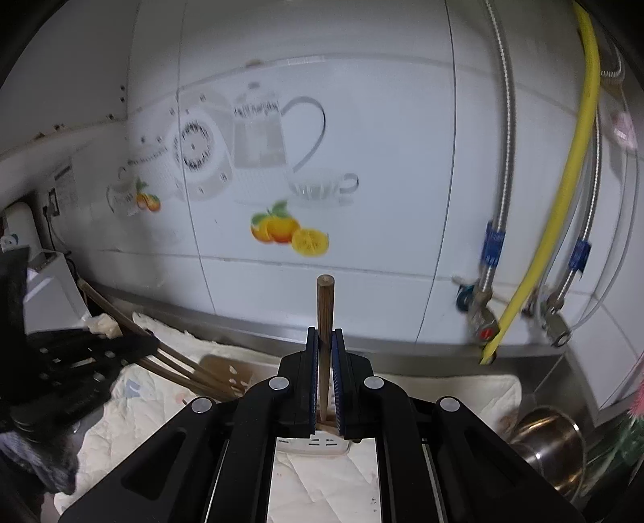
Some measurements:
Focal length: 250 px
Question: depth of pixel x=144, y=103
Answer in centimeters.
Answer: 23.0

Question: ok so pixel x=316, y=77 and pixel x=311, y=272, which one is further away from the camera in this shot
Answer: pixel x=311, y=272

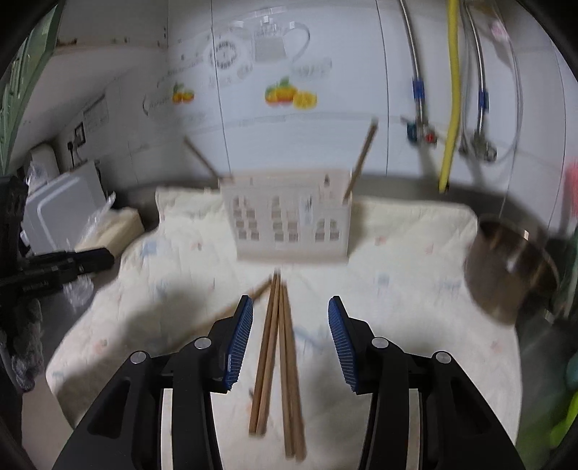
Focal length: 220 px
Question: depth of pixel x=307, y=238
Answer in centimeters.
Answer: 33.4

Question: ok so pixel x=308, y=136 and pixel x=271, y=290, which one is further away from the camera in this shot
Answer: pixel x=308, y=136

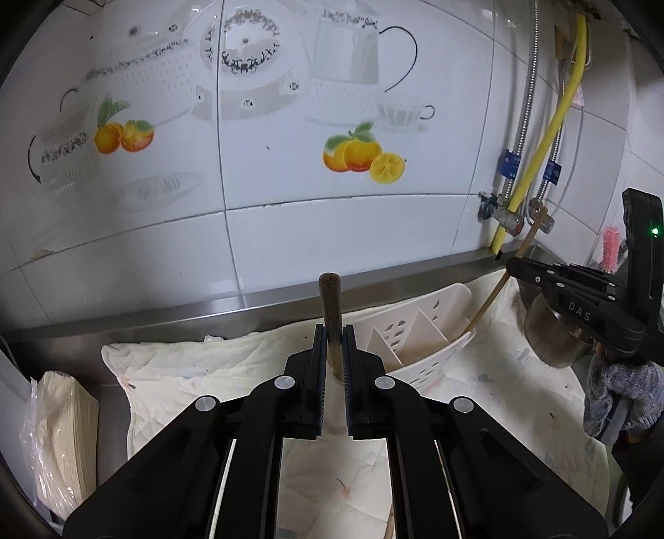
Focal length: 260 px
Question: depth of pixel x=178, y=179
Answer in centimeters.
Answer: 19.3

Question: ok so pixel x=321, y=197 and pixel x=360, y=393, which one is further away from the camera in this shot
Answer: pixel x=321, y=197

